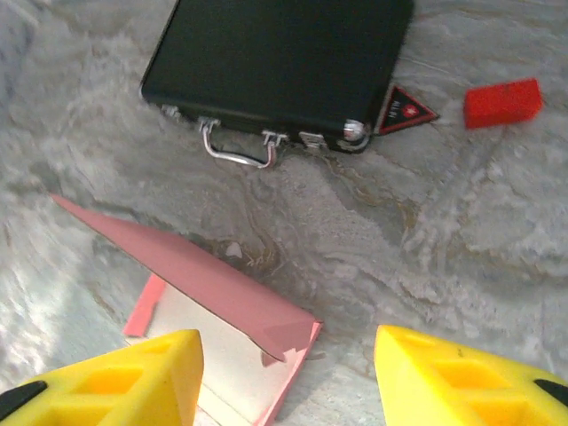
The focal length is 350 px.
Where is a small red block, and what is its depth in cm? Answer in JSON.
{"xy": [509, 102], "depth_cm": 32.0}
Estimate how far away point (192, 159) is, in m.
0.464
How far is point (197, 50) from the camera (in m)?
0.418
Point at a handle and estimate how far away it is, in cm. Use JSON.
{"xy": [272, 139], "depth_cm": 39.3}
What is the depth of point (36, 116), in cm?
60.2
